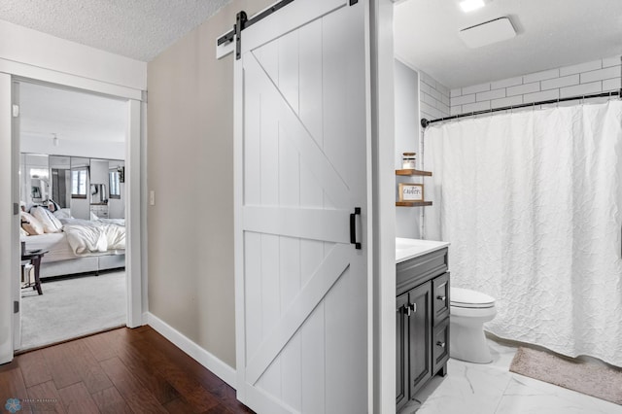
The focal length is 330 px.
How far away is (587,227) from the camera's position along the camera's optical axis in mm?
2379

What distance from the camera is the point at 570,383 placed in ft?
6.88

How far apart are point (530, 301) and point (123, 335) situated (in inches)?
130

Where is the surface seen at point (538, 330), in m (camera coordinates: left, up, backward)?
(-1.76, -0.96, -2.58)

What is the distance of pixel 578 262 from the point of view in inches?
95.3

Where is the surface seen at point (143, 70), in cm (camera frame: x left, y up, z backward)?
(150, 123, -299)

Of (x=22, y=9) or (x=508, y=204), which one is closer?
(x=22, y=9)

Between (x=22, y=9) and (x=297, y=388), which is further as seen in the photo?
(x=22, y=9)

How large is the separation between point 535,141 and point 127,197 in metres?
3.40

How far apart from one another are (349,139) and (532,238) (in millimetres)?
2084

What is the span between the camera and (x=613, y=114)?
2273mm

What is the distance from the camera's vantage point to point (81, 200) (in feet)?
24.5

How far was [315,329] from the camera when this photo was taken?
1.51 m

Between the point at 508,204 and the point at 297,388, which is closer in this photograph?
the point at 297,388

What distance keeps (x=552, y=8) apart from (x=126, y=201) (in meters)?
3.47

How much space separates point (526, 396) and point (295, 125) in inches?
80.8

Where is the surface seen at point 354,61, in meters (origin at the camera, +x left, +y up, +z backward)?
(-0.17, 0.58, -1.33)

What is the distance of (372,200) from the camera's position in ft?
4.38

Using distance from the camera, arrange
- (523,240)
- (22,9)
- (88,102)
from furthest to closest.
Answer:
(88,102) → (523,240) → (22,9)

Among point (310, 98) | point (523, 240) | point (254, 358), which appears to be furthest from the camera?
point (523, 240)

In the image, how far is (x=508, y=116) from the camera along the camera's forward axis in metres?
2.71

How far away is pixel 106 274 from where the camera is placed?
5.07 meters

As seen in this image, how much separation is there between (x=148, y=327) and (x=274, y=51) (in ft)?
8.42
